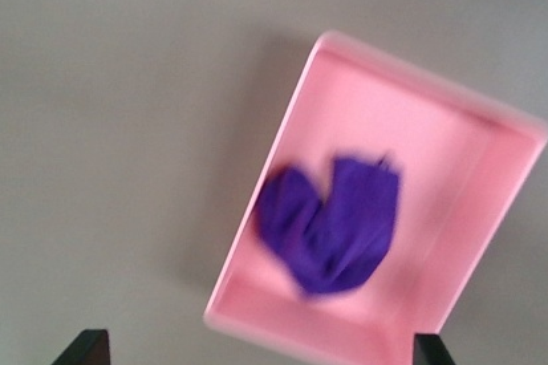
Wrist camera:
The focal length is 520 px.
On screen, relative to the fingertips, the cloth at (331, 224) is higher.
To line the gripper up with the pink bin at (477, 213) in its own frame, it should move 0.207m to the right and 0.048m down.
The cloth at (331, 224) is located 0.418m from the end effector's fingertips.
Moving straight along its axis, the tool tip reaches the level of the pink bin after 0.392m.
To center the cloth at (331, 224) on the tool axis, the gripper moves 0.049m to the right and 0.066m down.
